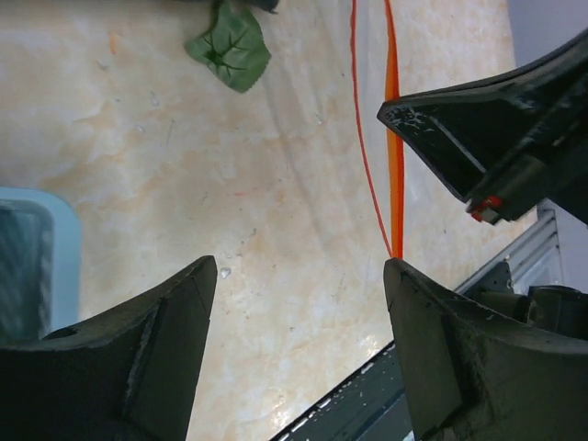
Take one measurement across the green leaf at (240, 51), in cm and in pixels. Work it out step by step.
True size ≈ 5.3 cm
Opposite edges: (212, 26), (263, 71)
Size in the image = √((263 − 212)² + (71 − 26)²) = 68 px
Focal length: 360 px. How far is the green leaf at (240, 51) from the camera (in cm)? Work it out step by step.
Distance from the camera = focal length × true size ÷ size in the image = 360 × 5.3 ÷ 68 = 28.1 cm
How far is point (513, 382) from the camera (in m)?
0.059
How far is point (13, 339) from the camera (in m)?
0.218
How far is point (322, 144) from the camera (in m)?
0.357
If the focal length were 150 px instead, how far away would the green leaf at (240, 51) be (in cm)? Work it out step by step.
Distance from the camera = focal length × true size ÷ size in the image = 150 × 5.3 ÷ 68 = 11.7 cm
